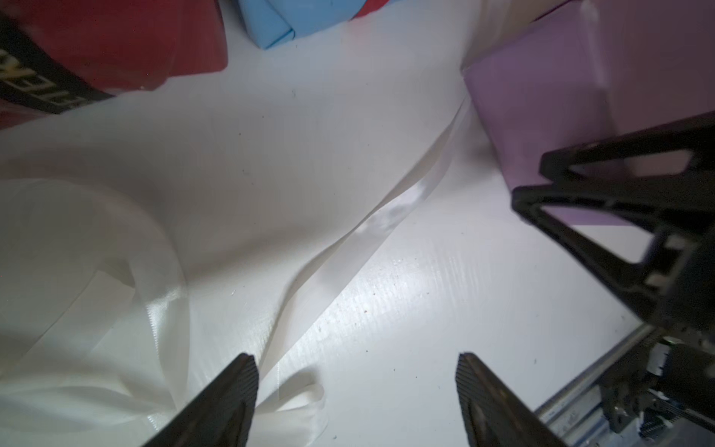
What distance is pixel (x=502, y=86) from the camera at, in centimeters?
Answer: 17.2
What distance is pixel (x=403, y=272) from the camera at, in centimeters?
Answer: 19.1
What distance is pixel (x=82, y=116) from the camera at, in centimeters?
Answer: 12.4
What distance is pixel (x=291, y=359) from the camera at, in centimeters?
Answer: 16.8
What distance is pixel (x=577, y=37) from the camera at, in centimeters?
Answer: 12.8
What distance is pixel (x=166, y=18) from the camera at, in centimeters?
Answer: 8.4
